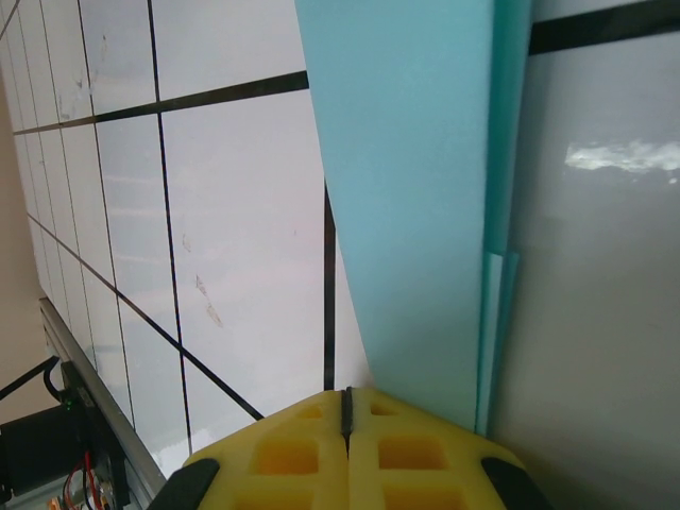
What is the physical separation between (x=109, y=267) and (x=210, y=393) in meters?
0.138

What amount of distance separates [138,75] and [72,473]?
376 mm

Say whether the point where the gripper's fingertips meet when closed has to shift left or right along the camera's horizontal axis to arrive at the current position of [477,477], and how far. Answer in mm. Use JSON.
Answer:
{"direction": "right", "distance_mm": 17}

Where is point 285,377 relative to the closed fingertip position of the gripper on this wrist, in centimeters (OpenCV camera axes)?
(-1.8, 0.0, 2.8)

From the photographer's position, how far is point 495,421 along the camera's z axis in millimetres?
72

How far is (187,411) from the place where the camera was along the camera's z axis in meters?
0.192

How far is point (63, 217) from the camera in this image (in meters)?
0.354

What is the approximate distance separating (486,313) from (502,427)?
0.021 meters

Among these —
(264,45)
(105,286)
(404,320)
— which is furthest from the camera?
(105,286)

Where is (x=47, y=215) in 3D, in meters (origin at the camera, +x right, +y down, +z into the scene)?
(-0.295, -0.045, 0.420)

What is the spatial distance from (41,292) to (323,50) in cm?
68.9

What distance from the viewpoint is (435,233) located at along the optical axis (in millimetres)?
67

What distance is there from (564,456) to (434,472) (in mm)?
21

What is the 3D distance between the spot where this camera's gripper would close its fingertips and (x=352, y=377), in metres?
0.009

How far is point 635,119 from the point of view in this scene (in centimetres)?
5.0

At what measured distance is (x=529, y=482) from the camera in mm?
56

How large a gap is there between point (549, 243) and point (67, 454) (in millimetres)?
442

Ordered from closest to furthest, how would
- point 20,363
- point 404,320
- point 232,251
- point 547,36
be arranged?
1. point 547,36
2. point 404,320
3. point 232,251
4. point 20,363

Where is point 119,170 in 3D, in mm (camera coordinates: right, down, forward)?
(-110, -45, 209)

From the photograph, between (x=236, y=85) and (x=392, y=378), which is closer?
(x=392, y=378)

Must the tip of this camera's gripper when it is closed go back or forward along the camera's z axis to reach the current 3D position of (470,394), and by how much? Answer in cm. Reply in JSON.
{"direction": "back", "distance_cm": 2.2}

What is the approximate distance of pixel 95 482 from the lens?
38.0 cm

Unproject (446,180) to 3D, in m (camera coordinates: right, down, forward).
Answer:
(0.016, -0.012, 0.063)

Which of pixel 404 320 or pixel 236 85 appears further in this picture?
pixel 236 85

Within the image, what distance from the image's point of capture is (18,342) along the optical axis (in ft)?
1.985

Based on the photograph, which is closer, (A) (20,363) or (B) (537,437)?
(B) (537,437)

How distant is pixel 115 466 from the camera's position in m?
0.323
